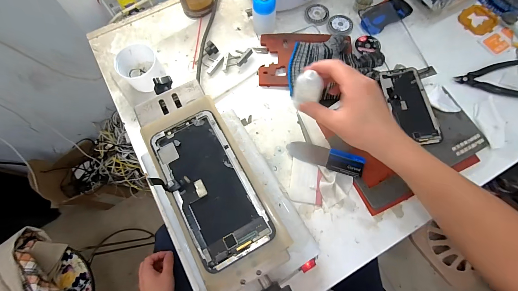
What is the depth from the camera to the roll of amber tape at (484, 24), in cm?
46.7
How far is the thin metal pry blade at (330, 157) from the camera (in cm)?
37.8
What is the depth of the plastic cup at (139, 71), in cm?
41.6
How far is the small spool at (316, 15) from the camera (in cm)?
47.9
